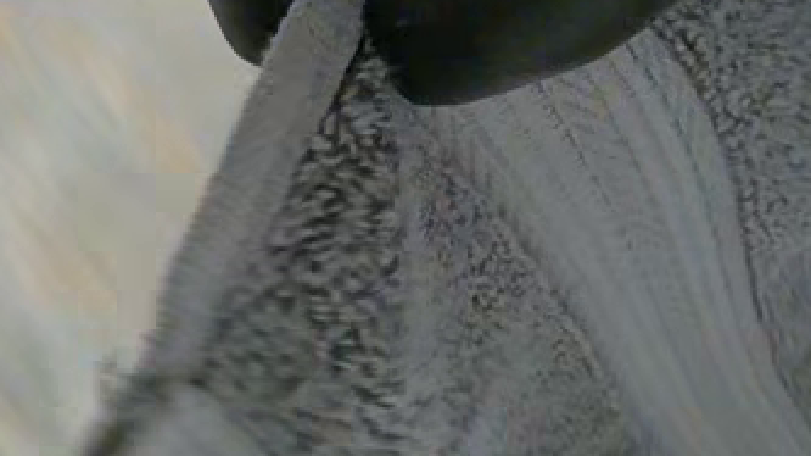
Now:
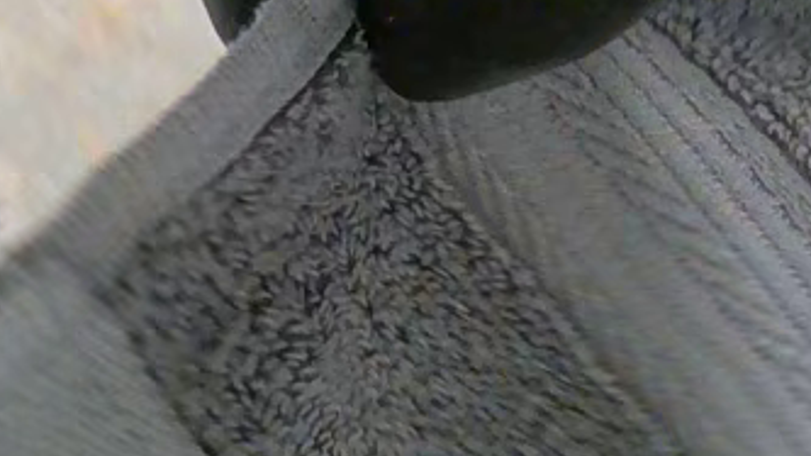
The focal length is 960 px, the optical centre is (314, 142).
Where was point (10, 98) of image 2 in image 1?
out of view
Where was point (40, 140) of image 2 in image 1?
out of view
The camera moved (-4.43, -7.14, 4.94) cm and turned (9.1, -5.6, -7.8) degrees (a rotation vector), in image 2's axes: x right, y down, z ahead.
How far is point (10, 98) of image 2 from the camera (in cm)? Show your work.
In image 1: out of view, so can't triangulate
Depth ≈ 60.8 cm
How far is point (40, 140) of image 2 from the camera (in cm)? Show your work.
In image 1: out of view, so can't triangulate
Depth ≈ 60.0 cm
